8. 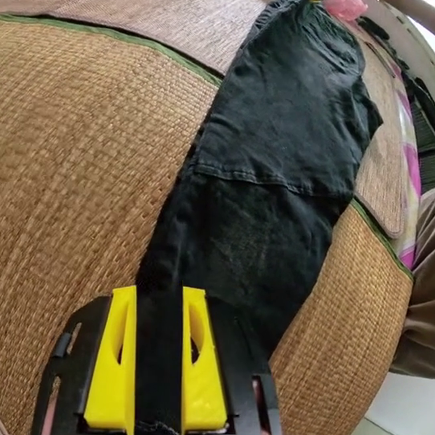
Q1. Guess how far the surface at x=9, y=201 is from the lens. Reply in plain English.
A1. Relative to the camera, the surface at x=9, y=201 sits at a depth of 16.1 centimetres.

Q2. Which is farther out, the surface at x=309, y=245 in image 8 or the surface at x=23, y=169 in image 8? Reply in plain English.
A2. Checking the surface at x=309, y=245 in image 8 against the surface at x=23, y=169 in image 8, the farther from the camera turns out to be the surface at x=309, y=245 in image 8.

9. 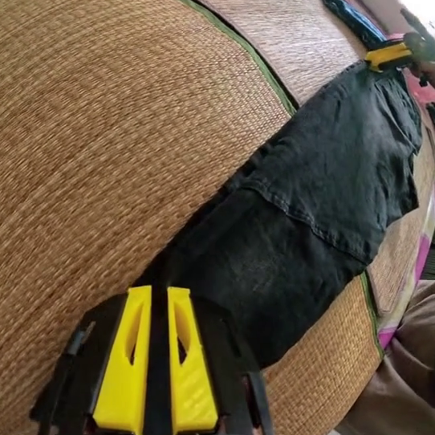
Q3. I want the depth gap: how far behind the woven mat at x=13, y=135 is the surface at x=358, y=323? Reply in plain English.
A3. The distance from the camera to the surface at x=358, y=323 minus the distance to the woven mat at x=13, y=135 comes out to 21.2 centimetres.

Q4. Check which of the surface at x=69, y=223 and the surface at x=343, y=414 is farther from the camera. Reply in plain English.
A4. Of the two, the surface at x=69, y=223 and the surface at x=343, y=414, the farther is the surface at x=343, y=414.

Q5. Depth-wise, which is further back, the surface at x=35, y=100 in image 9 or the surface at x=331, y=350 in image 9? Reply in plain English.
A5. Of the surface at x=35, y=100 in image 9 and the surface at x=331, y=350 in image 9, the one with the larger depth is the surface at x=331, y=350 in image 9.

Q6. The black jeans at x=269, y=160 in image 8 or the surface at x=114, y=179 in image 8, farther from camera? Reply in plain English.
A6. Comparing the black jeans at x=269, y=160 in image 8 with the surface at x=114, y=179 in image 8, the object at greater depth is the black jeans at x=269, y=160 in image 8.

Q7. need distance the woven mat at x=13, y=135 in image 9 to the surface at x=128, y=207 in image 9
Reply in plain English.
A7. Taking depth into account, the woven mat at x=13, y=135 in image 9 and the surface at x=128, y=207 in image 9 are 12.6 centimetres apart.

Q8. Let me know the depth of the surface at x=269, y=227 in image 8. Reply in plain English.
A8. In camera coordinates, the surface at x=269, y=227 in image 8 has a depth of 25.5 centimetres.

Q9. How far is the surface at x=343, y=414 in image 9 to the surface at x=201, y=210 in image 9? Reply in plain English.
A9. The distance from the surface at x=343, y=414 in image 9 to the surface at x=201, y=210 in image 9 is 51.7 centimetres.

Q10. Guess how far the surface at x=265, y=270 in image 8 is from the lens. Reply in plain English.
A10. The depth of the surface at x=265, y=270 in image 8 is 24.3 centimetres.

